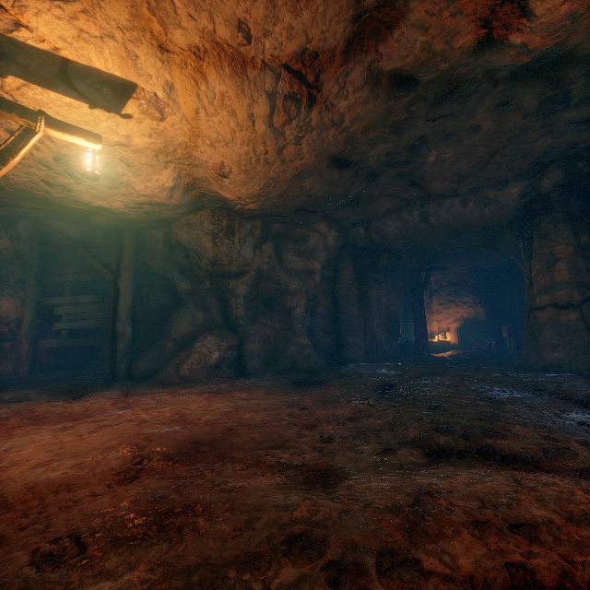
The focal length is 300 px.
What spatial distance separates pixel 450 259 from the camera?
14273mm

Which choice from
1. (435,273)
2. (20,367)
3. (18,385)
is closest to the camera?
(18,385)

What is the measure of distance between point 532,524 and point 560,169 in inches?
349

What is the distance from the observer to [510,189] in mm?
8109

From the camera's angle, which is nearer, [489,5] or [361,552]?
[361,552]

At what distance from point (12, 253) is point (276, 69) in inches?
426

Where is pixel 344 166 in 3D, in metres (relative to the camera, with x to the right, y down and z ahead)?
(1.11, -2.90, 6.64)

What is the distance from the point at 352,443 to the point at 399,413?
0.95 m

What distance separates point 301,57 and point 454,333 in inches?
649

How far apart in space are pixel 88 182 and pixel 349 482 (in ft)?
24.5

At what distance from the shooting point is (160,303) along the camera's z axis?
10594 mm

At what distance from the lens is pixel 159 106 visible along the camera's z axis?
16.6 ft

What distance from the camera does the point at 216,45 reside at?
4297mm

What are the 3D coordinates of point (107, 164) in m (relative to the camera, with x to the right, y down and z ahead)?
(-3.92, -2.73, 6.17)

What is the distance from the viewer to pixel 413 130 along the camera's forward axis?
18.7 ft

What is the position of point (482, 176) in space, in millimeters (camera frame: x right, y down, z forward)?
(5010, -3164, 7879)

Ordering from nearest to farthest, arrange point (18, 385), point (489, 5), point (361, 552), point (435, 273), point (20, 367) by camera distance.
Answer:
point (361, 552) < point (489, 5) < point (18, 385) < point (20, 367) < point (435, 273)

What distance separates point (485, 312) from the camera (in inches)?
650

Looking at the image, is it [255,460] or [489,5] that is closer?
[255,460]

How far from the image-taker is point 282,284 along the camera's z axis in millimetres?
10242

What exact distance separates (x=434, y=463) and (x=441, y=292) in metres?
17.4

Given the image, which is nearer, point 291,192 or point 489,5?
point 489,5

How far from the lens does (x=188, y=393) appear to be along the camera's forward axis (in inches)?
230
